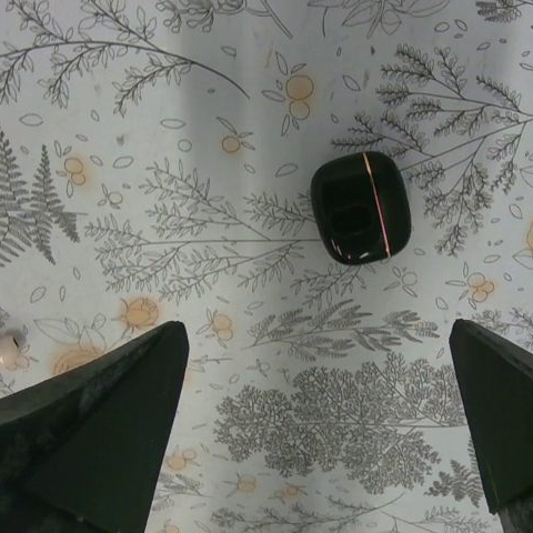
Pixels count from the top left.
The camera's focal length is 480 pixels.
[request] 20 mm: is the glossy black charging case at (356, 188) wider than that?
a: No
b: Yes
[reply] b
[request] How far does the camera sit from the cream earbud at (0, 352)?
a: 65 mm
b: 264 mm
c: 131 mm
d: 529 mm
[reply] b
